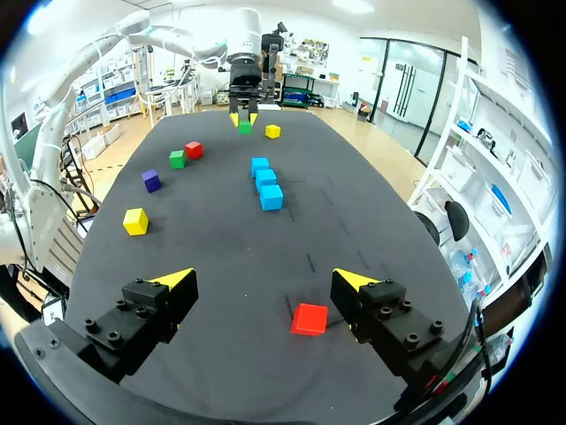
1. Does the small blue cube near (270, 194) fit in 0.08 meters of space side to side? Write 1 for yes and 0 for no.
1
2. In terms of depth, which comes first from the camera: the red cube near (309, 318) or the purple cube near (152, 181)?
red cube
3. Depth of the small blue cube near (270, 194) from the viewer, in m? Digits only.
0.29
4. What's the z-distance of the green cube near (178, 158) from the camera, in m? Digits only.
0.36
